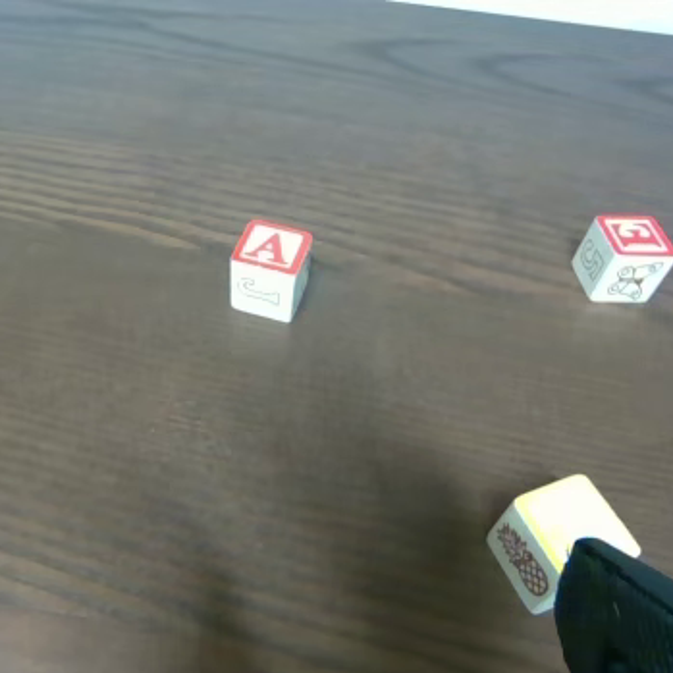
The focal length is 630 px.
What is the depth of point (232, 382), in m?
0.27
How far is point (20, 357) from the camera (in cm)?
27.0
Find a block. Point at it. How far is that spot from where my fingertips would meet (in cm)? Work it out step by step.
Where the fingertips would meet: pixel (259, 570), depth ≈ 9.5 cm
Block: pixel (560, 513), depth ≈ 19.9 cm
Forward = object depth - fingertip depth = 19.9 - 9.5 = 10.4 cm
Right of the fingertips ≈ 9.5 cm
Down from the fingertips ≈ 1.9 cm
Total distance = √(forward² + right² + down²) = √(10.4² + 9.5² + 1.9²) = 14.2 cm
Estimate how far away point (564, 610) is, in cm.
9.4
